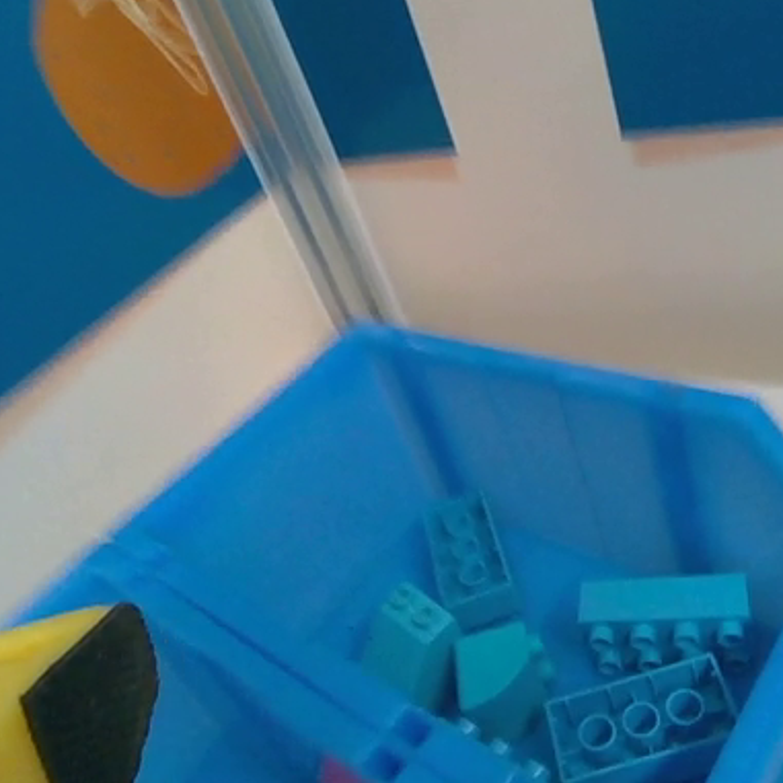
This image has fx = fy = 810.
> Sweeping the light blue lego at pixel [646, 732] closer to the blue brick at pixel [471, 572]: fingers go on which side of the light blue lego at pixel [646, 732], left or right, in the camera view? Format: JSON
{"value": "right"}
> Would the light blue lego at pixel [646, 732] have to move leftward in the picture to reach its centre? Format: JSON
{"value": "yes"}
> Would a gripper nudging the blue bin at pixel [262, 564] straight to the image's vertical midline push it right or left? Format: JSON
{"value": "right"}
